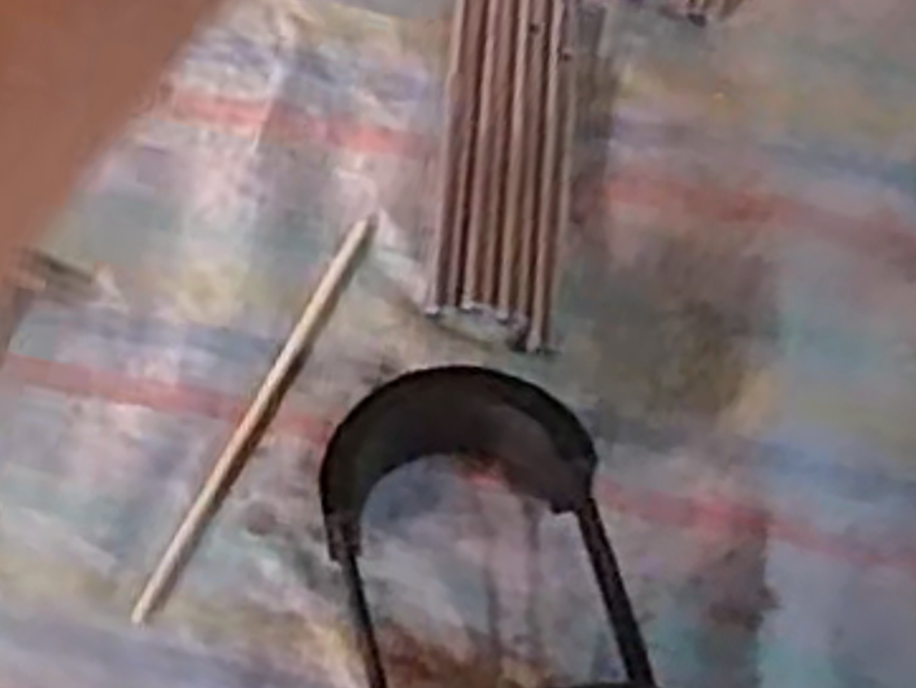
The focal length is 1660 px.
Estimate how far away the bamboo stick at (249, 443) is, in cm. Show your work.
Endpoints: (375, 217), (136, 625)
Real size: about 12.7 cm
Size in the image = sqrt((375 - 136)^2 + (625 - 217)^2) = 473 px
Distance = focal length * real size / size in the image = 1660 * 12.7 / 473 = 44.6 cm
